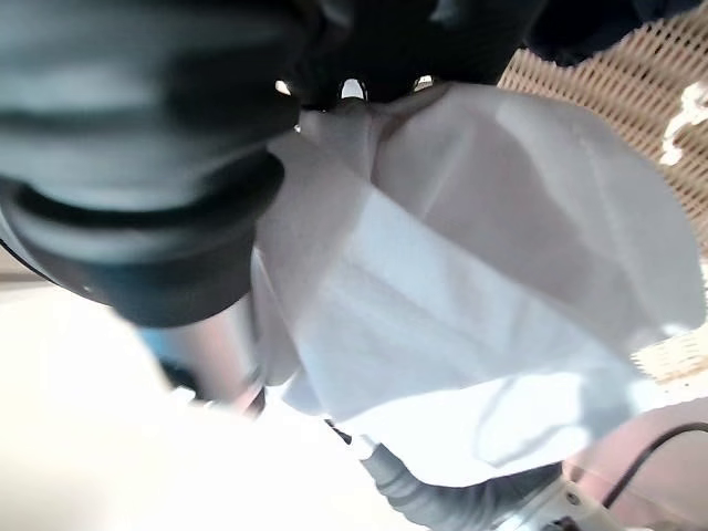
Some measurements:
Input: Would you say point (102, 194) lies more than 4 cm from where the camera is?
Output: yes
